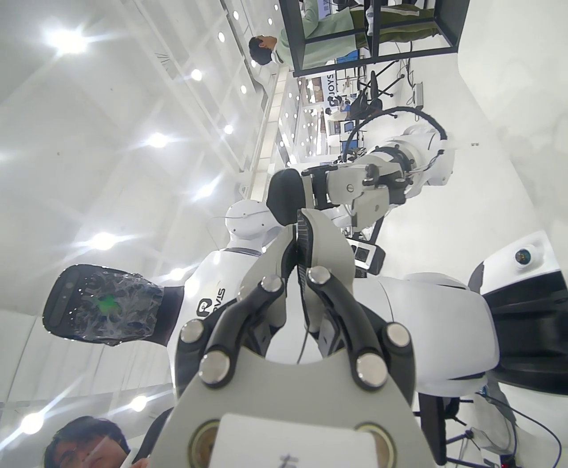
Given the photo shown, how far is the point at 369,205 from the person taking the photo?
199mm

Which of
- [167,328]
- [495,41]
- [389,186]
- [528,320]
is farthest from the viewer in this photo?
[528,320]

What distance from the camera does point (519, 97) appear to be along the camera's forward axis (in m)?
0.25

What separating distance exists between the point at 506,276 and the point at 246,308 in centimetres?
91.4

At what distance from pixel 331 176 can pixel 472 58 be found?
361mm

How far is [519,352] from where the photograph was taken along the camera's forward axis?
59.1 centimetres

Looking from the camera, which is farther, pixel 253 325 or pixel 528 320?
pixel 528 320

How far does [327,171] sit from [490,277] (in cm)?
87.8

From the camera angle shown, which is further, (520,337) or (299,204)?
(520,337)

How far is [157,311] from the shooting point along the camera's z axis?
466 millimetres

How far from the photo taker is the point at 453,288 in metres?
0.42

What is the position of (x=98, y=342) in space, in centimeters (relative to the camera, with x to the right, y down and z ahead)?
(-41.3, 25.5, 40.4)

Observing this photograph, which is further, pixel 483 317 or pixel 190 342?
pixel 483 317

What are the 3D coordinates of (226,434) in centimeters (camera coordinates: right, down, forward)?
(-1.7, 5.5, 5.0)

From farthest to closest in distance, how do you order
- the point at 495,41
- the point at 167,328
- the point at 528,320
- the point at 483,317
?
the point at 528,320 → the point at 167,328 → the point at 483,317 → the point at 495,41

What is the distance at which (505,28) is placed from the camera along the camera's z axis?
250mm

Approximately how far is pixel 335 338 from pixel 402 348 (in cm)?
2.2

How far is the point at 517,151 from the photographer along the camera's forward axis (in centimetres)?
26.2

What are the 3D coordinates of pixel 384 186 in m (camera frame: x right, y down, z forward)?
(0.086, -0.034, 0.200)

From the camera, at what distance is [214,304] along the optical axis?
369 millimetres

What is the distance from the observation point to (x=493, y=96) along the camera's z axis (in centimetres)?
29.7

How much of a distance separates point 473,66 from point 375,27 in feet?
2.58

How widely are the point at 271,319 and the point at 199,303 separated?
35.0 cm
